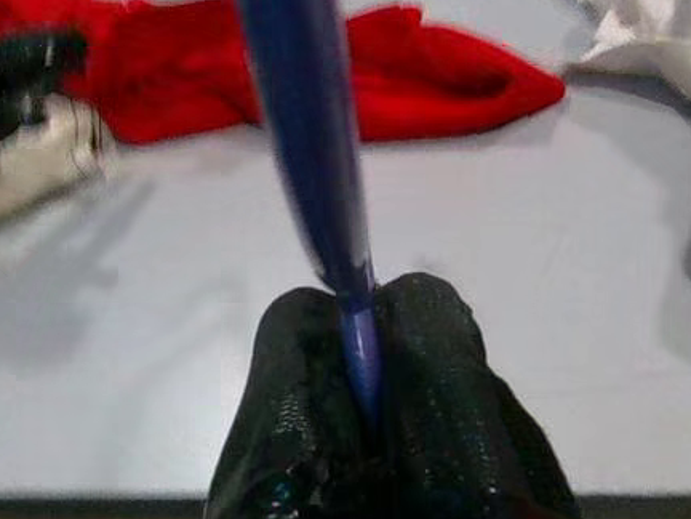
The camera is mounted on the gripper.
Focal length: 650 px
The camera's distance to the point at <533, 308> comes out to 0.238 metres.
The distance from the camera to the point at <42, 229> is 0.350 metres.
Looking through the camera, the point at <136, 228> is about 0.334 metres away.
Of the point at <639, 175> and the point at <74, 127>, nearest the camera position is the point at <639, 175>.
